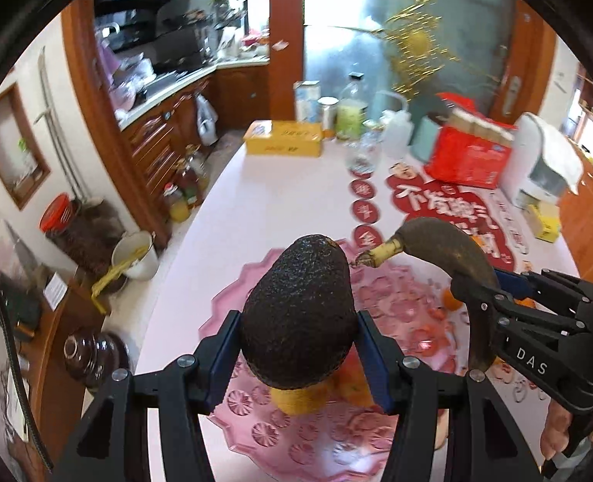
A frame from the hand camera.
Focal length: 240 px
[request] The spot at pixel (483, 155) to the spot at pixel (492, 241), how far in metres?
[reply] 0.230
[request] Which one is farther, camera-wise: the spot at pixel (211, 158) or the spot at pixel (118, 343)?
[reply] spot at pixel (211, 158)
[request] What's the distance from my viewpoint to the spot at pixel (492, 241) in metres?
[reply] 0.408
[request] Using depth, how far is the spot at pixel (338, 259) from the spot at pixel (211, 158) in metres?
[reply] 1.905
